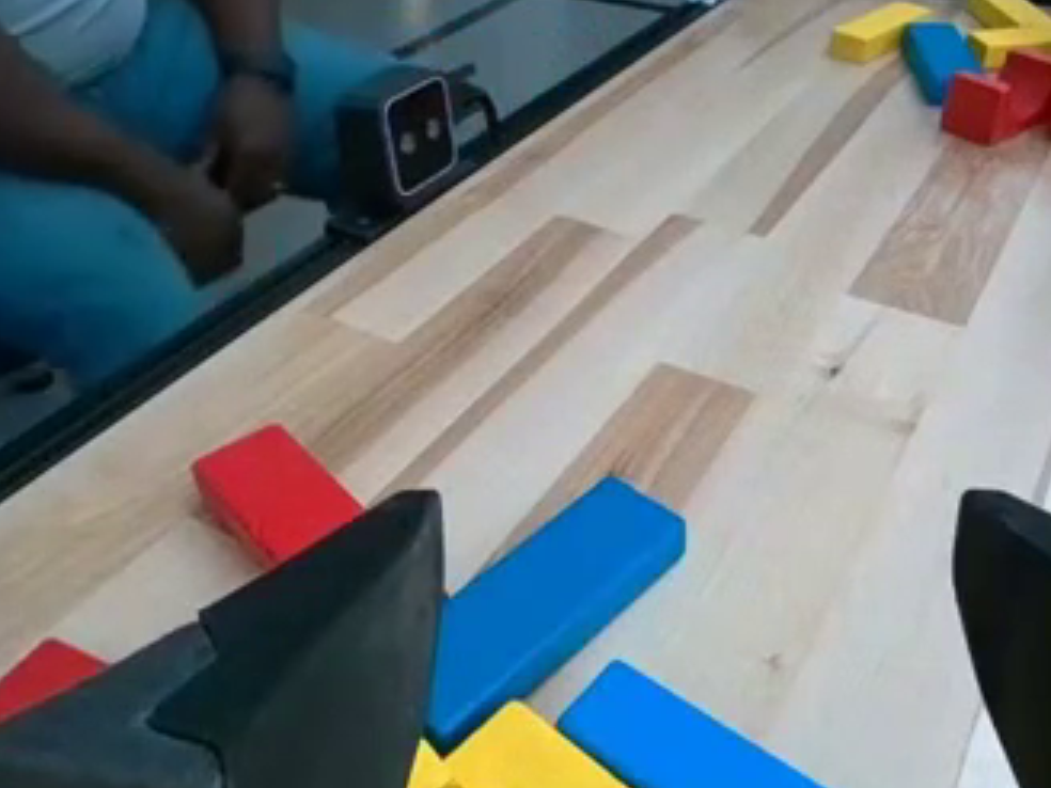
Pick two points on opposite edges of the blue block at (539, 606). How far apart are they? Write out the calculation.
Physical size ≈ 3.0 cm
Opposite edges: (502, 561), (575, 651)
Apparent size = sqrt((575 - 502)^2 + (651 - 561)^2) = 116 px
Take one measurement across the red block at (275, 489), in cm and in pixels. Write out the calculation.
Physical size ≈ 3.1 cm
Opposite edges: (232, 533), (309, 456)
Apparent size = sqrt((309 - 232)^2 + (533 - 456)^2) = 109 px
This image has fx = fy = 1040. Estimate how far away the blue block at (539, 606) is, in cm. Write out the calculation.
Distance = focal length * physical size / apparent size = 1040 * 3.0 / 116 = 26.9 cm
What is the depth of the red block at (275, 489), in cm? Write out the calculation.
Distance = focal length * physical size / apparent size = 1040 * 3.1 / 109 = 29.6 cm
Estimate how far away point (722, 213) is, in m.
0.455
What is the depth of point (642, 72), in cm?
58.4
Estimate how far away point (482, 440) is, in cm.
33.6
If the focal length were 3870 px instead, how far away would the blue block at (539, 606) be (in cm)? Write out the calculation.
Distance = focal length * physical size / apparent size = 3870 * 3.0 / 116 = 100.1 cm
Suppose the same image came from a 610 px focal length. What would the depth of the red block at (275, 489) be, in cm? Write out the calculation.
Distance = focal length * physical size / apparent size = 610 * 3.1 / 109 = 17.3 cm
